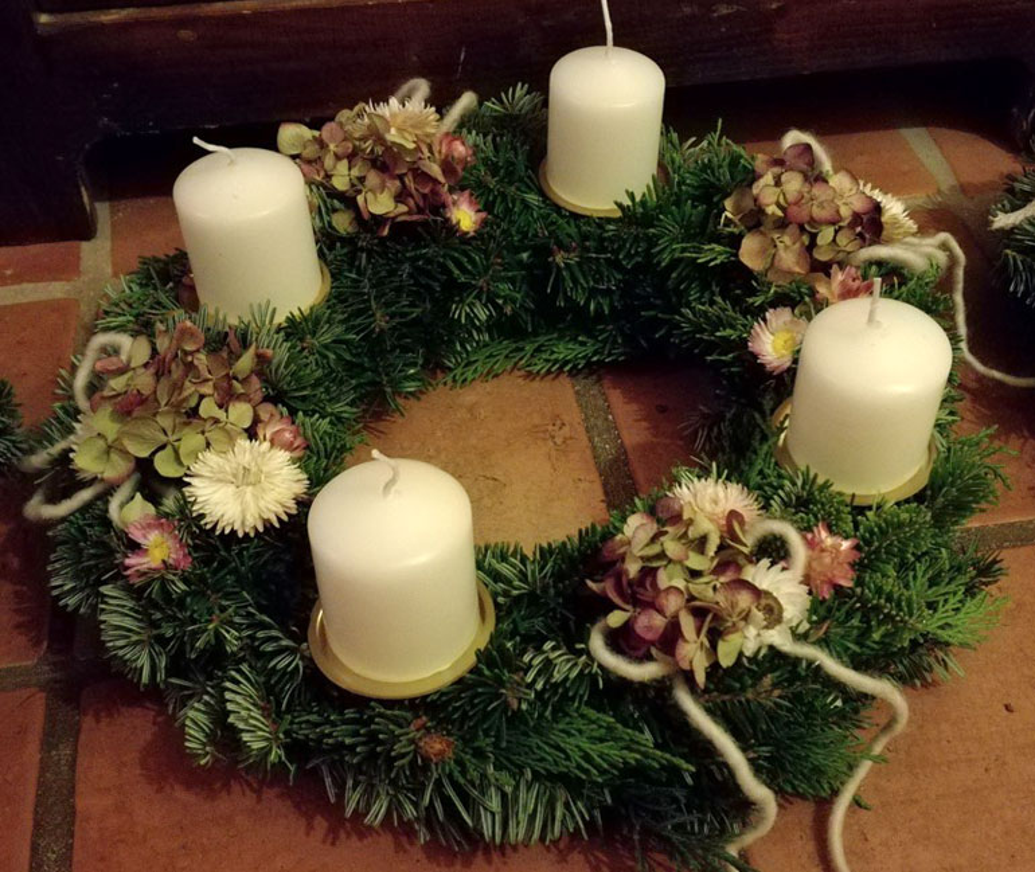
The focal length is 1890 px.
The white pillar candle at (395,569) lies at roughly 0.669 m from the camera.
The camera sees the point at (473,128) at a depth of 0.892 m.
The curly white yarn at (69,442) appears at a camera distance of 0.761 m.
Comparing the point at (11,40) and the white woolen cord at (699,723), the more distant object is the point at (11,40).
The camera depth at the flower cluster decoration at (190,441) is 0.742 m.
The depth of the gold candle holder at (398,687) is 0.695 m.
